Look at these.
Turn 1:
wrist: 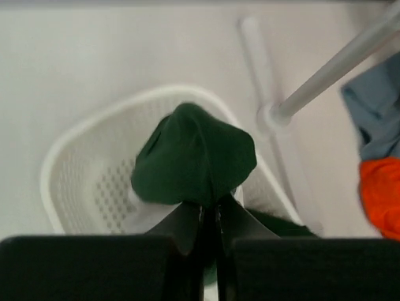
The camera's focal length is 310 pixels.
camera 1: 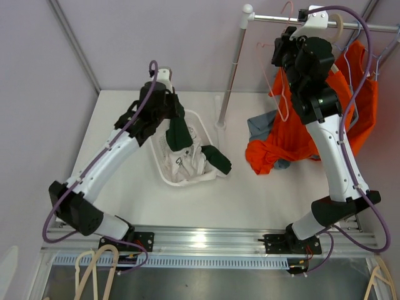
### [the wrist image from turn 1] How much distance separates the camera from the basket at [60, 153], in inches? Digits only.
13.9

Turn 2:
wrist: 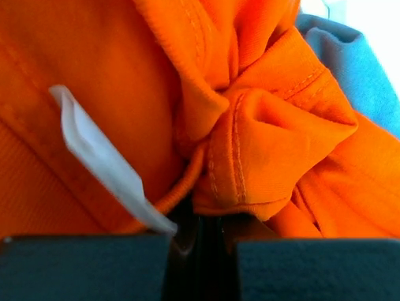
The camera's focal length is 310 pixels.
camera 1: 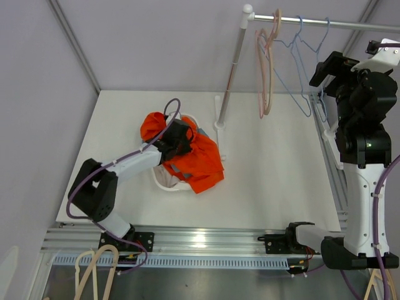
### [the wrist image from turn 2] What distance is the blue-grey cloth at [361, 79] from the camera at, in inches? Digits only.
5.3

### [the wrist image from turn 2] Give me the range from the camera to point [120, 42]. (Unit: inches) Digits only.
3.5

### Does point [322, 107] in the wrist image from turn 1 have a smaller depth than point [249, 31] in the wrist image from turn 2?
no

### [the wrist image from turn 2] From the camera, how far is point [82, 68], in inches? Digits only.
3.4

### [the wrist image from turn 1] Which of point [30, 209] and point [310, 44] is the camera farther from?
point [310, 44]

